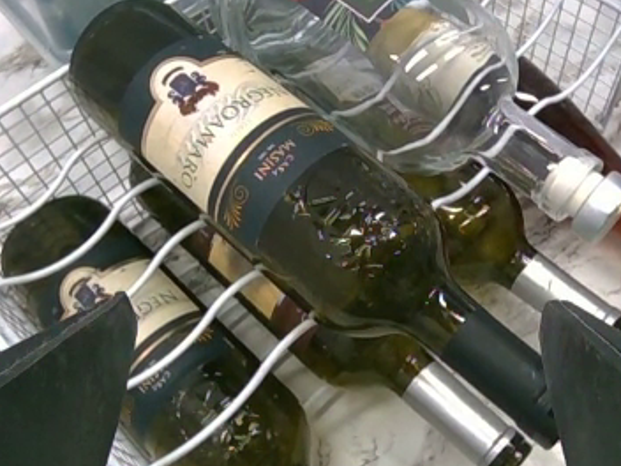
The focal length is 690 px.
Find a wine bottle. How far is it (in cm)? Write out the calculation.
Location: (336, 228)
Edge pixels: (281, 281), (378, 166)
Span in pixels = √((378 - 281)² + (281 - 166)²) = 150 px
Actual span ≈ 6.6 cm
Depth = focal length × actual span / span in pixels = 690 × 6.6 / 150 = 30.4 cm
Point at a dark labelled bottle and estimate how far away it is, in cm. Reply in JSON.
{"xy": [489, 248], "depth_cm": 40.5}
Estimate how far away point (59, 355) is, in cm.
11.3
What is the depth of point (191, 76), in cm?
32.0
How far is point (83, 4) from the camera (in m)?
0.415
